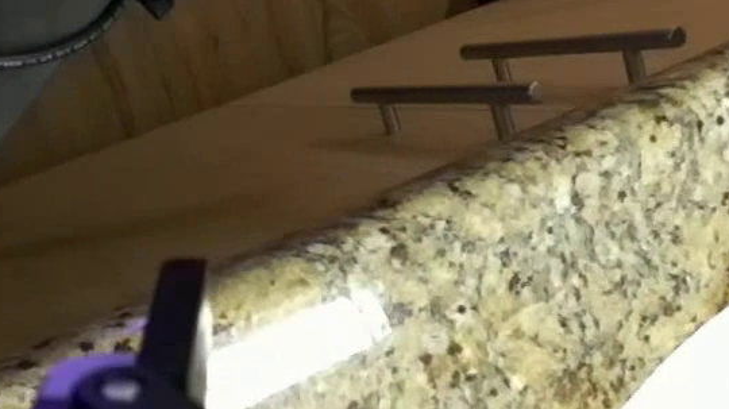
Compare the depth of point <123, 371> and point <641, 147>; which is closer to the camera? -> Point <123, 371>
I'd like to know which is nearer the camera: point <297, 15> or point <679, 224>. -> Point <679, 224>
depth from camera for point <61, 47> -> 40.7 centimeters
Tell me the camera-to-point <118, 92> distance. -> 121.7 centimeters
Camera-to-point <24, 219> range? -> 79.3 centimeters
